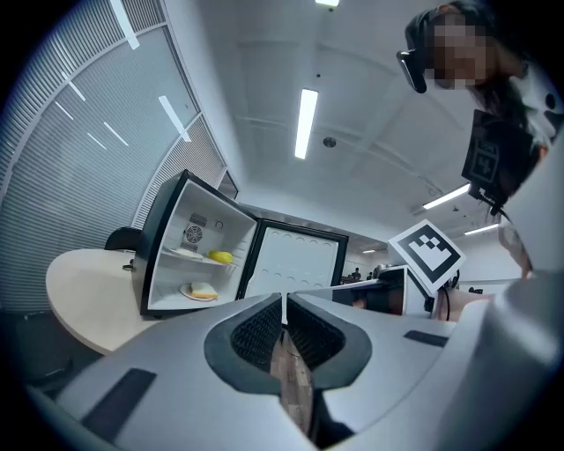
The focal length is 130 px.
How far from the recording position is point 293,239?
23.48 inches

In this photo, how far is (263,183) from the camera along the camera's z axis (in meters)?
3.106

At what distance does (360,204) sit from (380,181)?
691 mm

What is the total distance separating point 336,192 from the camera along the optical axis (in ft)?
9.443

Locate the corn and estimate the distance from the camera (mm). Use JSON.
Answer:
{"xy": [222, 257], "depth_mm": 537}

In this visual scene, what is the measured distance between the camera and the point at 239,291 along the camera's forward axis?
569 mm

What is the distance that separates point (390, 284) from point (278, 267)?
0.512 m

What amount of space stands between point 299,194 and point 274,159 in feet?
3.290

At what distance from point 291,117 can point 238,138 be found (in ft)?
3.735

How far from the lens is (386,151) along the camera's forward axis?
5.931ft

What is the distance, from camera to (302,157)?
226.3 centimetres

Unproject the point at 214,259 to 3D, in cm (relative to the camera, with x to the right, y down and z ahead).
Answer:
(-31.2, 15.3, 55.6)

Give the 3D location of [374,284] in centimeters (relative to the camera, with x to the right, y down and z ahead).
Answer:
(8.1, 5.2, 9.8)

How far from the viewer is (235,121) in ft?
6.607

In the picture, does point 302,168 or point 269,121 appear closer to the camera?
point 269,121

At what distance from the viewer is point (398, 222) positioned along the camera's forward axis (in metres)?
2.698

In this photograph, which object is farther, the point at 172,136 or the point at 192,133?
the point at 192,133

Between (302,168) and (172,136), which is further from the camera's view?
(302,168)
